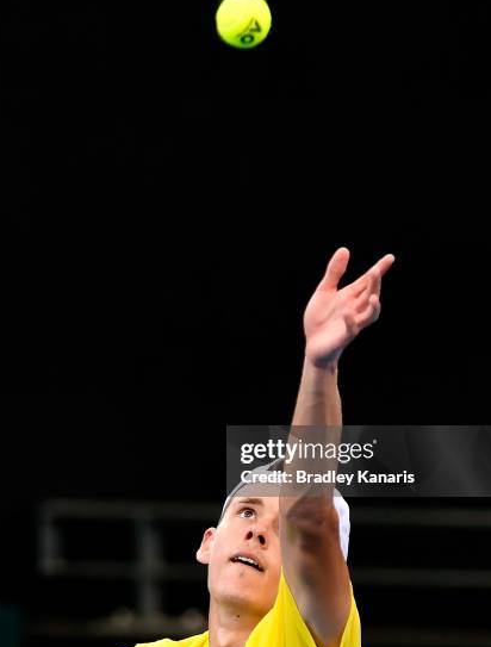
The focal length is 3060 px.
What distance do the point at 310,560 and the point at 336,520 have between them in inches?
5.6

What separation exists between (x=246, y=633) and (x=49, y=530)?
10496 millimetres

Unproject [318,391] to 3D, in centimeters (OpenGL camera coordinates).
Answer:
(20, -19, -841)

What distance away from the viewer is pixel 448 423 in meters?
21.4

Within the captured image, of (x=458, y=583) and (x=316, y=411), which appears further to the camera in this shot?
(x=458, y=583)

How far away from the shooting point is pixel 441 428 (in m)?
19.2

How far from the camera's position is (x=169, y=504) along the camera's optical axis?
21.9 meters

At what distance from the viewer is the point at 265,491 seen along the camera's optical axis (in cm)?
1048

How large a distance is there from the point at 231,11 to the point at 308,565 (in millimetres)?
6223

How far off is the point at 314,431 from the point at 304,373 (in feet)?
0.59

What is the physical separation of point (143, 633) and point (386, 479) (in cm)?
400

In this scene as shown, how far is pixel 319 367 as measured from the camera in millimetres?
8398

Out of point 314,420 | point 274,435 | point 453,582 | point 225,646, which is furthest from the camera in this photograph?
point 453,582

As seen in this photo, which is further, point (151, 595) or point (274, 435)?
point (151, 595)

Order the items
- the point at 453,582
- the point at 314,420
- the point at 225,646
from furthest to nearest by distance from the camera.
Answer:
the point at 453,582, the point at 225,646, the point at 314,420

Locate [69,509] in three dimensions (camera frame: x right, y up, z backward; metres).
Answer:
(-1.18, -1.25, -20.54)

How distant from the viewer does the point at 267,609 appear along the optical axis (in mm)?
10214

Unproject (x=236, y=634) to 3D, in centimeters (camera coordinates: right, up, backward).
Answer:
(-3, -103, -1017)

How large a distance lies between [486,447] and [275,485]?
423 cm

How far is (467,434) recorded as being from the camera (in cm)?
1717

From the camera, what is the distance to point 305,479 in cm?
854

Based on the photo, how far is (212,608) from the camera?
10.4m

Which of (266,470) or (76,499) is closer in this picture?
(266,470)
